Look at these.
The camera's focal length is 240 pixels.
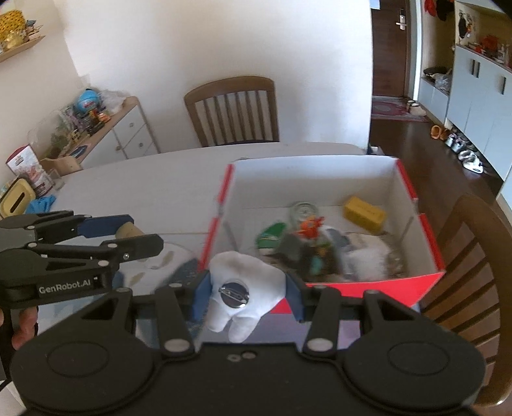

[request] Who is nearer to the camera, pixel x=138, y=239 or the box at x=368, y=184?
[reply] pixel x=138, y=239
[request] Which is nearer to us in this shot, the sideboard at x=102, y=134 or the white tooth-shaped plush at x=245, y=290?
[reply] the white tooth-shaped plush
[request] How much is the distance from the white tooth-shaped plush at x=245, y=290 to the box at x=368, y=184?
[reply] about 13.2 in
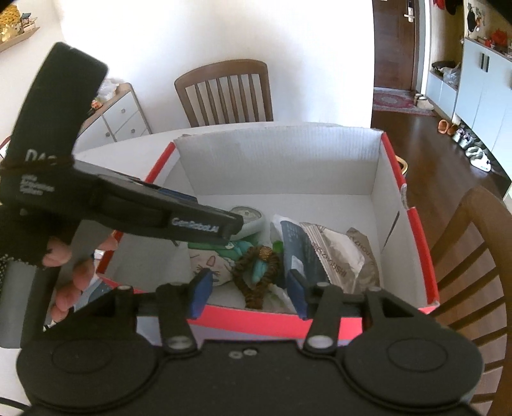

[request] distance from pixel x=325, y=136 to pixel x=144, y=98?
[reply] about 49.6 in
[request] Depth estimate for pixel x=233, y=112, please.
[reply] about 44.1 in
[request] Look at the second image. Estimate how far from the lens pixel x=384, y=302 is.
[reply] about 3.1 in
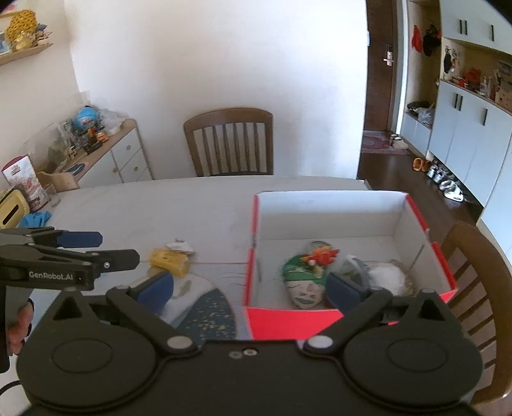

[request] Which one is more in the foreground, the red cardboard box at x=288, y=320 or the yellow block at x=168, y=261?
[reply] the red cardboard box
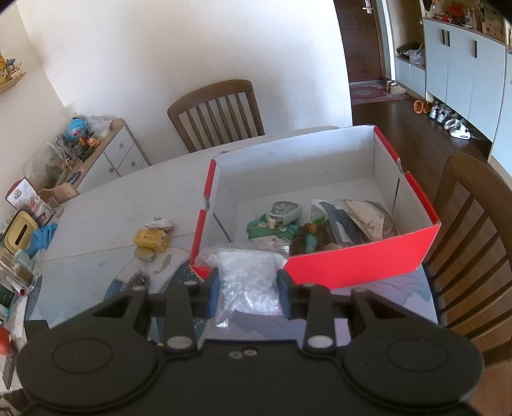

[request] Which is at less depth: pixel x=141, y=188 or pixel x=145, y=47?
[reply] pixel x=141, y=188
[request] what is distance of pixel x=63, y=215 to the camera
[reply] about 28.0 in
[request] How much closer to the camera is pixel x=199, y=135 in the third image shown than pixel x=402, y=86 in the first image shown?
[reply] 44.9 in
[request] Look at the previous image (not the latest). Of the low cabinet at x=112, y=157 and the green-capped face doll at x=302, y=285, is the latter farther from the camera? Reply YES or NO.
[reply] NO
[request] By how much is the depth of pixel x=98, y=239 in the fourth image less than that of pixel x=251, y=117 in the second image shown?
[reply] 23.3 in
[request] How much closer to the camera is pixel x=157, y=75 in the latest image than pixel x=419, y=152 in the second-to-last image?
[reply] 42.9 in
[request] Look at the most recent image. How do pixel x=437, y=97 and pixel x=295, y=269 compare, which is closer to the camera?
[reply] pixel x=295, y=269
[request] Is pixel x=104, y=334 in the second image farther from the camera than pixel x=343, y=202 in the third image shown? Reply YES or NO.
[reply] NO
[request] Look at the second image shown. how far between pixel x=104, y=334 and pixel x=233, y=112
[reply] about 47.7 in
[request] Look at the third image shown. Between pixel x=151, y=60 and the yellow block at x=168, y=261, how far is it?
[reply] about 43.4 in
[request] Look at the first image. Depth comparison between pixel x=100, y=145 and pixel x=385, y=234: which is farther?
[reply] pixel x=100, y=145
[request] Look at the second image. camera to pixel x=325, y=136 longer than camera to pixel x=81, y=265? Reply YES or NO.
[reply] YES
